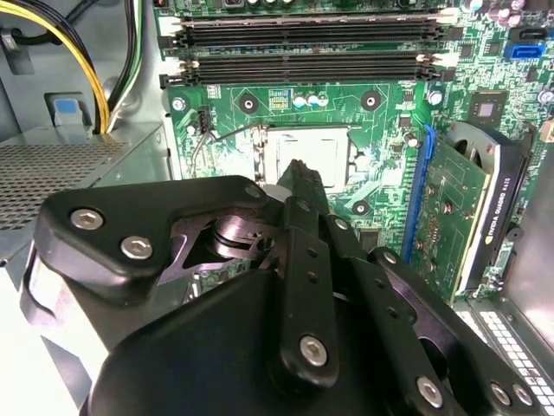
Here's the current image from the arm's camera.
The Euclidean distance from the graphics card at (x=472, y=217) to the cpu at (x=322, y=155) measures 9 cm.
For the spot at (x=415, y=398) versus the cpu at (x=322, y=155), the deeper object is the cpu at (x=322, y=155).
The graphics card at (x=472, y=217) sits 17 cm from the camera.
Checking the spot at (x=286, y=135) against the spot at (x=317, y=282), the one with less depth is the spot at (x=317, y=282).
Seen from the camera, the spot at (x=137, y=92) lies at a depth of 22 cm.
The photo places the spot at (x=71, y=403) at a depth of 12 cm.
